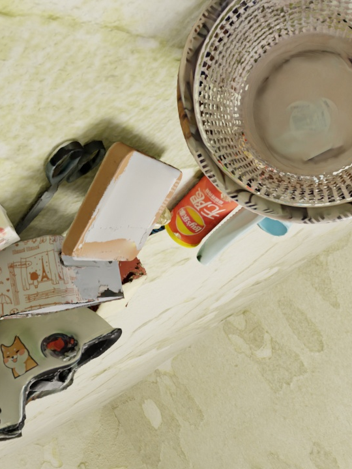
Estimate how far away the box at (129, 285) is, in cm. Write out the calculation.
Edges: (139, 259), (102, 316)
Actual size ≈ 11.7 cm
Size in the image = sqrt((139 - 102)^2 + (316 - 259)^2) = 68 px
Focal length ≈ 600 px
Depth = focal length * actual size / size in the image = 600 * 11.7 / 68 = 103.2 cm
